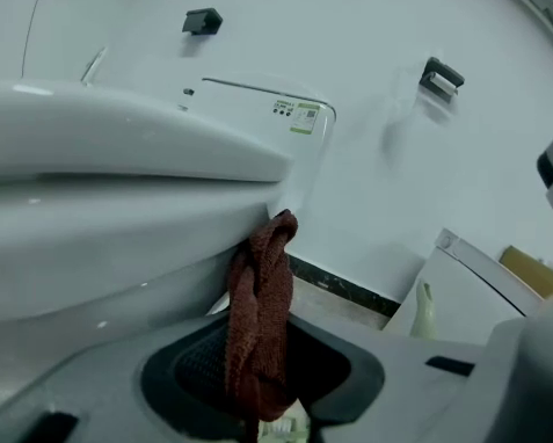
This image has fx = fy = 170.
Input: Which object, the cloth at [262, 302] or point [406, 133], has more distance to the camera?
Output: Point [406, 133].
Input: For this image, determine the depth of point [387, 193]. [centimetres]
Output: Looks like 66.6 cm.
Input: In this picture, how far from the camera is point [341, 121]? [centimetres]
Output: It's 63.4 cm away.
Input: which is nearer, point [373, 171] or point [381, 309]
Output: Point [373, 171] is closer.
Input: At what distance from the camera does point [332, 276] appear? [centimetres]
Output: Point [332, 276] sits about 79.4 cm away.
